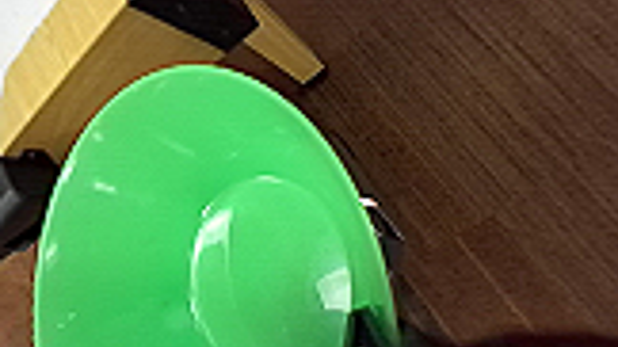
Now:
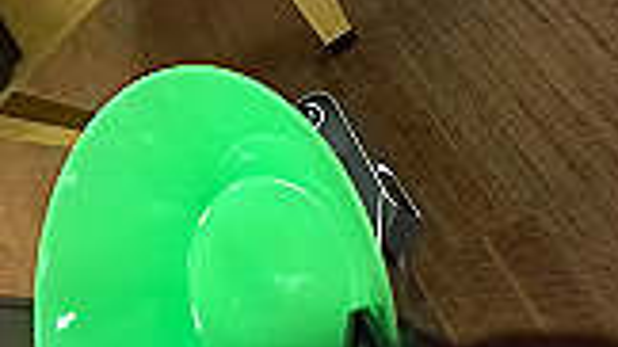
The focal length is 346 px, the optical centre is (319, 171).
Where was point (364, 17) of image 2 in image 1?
[333, 51]
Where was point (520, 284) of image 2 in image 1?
[489, 272]
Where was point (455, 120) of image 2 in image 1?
[423, 139]
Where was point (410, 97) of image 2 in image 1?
[382, 121]
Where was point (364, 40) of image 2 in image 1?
[336, 73]
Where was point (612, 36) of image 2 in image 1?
[544, 59]
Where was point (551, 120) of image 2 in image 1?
[501, 134]
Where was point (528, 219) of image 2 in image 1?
[491, 219]
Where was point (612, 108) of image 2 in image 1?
[548, 122]
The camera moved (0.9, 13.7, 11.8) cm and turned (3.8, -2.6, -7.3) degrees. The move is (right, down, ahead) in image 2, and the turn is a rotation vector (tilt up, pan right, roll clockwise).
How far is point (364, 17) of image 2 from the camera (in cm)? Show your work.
Same point in image 1: (333, 51)
Lens distortion: small
Without the rotation = (333, 51) rotated by (-3.8, 2.6, 7.3) degrees = (362, 79)
Parallax in y = 79 - 17 = 62 px
Pixels from centre = 79 - 171 = -92 px
Depth = (focal length * move down - pixels from centre * move ahead) / parallax = (346 * 13.7 - (-92) * 11.8) / 62 = (4740.2 - (-1085.6)) / 62 = 5825.8 / 62 = 94.0 cm
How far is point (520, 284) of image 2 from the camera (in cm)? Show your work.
Same point in image 1: (489, 272)
Lens distortion: small
Without the rotation = (489, 272) rotated by (-3.8, 2.6, 7.3) degrees = (497, 323)
Parallax in y = 323 - 284 = 39 px
Pixels from centre = 323 - 171 = 152 px
Depth = (focal length * move down - pixels from centre * move ahead) / parallax = (346 * 13.7 - 152 * 11.8) / 39 = (4740.2 - 1793.6) / 39 = 2946.6 / 39 = 75.6 cm
